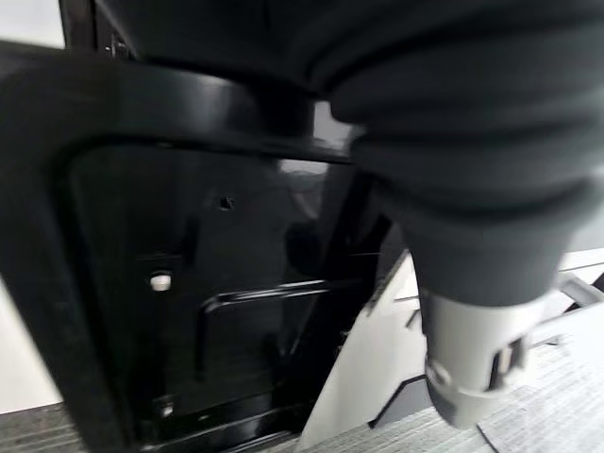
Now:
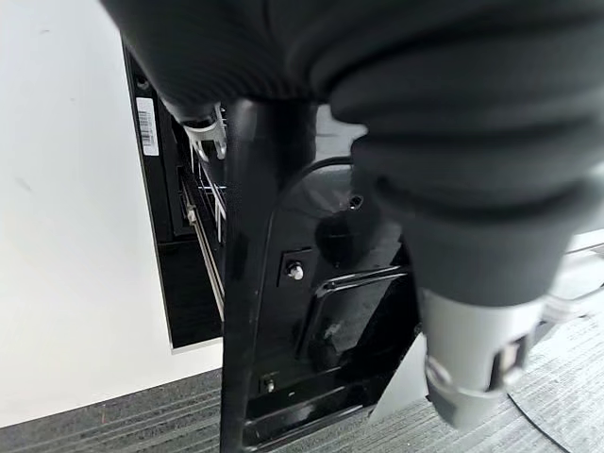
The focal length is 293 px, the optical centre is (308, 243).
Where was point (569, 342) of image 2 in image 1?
[539, 369]
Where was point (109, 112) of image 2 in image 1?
hidden
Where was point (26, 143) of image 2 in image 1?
out of view
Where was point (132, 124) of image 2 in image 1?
hidden
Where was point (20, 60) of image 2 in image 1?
out of view
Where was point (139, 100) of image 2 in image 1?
hidden
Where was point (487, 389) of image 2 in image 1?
on the gripper
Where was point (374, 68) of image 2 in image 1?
on the gripper
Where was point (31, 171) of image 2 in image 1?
out of view
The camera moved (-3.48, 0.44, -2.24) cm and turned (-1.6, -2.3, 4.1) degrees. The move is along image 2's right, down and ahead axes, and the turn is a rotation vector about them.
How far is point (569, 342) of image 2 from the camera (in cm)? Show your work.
Match in image 1: (539, 369)
Lens distortion: small
Corrected for the turn = (539, 369) rotated by (1.6, 2.3, -4.1) degrees = (564, 346)
Disparity in x = 564 − 569 = -5 px, too small to triangulate
Depth by eye ≈ 88.7 cm
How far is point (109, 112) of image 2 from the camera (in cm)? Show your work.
Match in image 1: hidden, so can't triangulate
Depth by eye ≈ 28.6 cm
